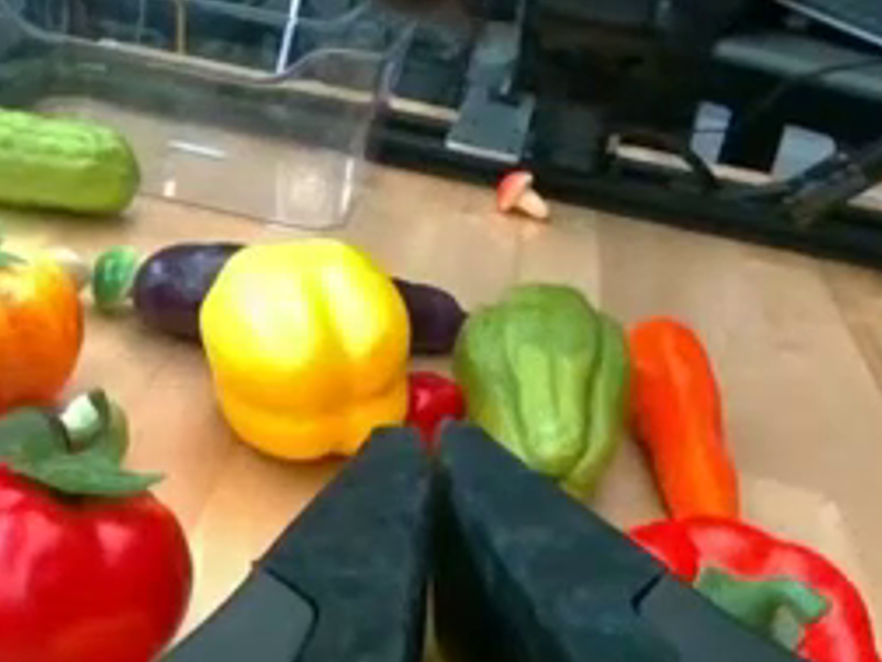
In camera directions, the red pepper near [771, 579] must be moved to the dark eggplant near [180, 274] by 6.7 inches left, 2.9 inches up and 8.5 inches forward.
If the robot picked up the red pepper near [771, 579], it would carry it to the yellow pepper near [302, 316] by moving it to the left in the frame.
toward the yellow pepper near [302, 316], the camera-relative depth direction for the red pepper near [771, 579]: farther
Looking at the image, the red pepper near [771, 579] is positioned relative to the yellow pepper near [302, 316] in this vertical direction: down.
